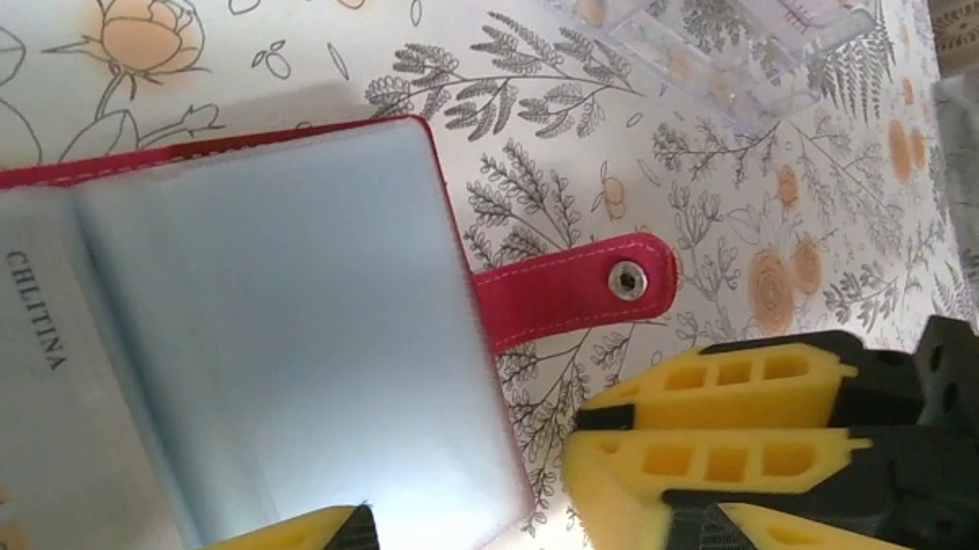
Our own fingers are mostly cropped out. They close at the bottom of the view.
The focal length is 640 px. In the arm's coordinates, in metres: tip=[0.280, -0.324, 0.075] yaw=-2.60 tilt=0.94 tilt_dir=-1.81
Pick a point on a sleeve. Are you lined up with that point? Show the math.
Sleeve: pixel (41, 309)
Where the gripper would land, going straight down: (374, 501)
Offset right in the picture ≈ -0.058 m
Offset up in the picture ≈ 0.034 m
Picture right, in the arm's axes = (cos(yaw), sin(yaw)) = (cos(-2.60), sin(-2.60)) = (-0.857, -0.516)
Picture up, in the arm's axes = (-sin(yaw), cos(yaw)) = (0.516, -0.857)
Move = offset right × picture right + offset up × picture up = -0.058 × (-0.857, -0.516) + 0.034 × (0.516, -0.857) = (0.067, 0.001) m
Target = tip + move = (0.280, -0.324) + (0.067, 0.001) = (0.347, -0.323) m
Length of the move = √(0.067² + 0.001²) = 0.067 m
Lined up (within 0.02 m)? 0.067 ≥ 0.02, so no
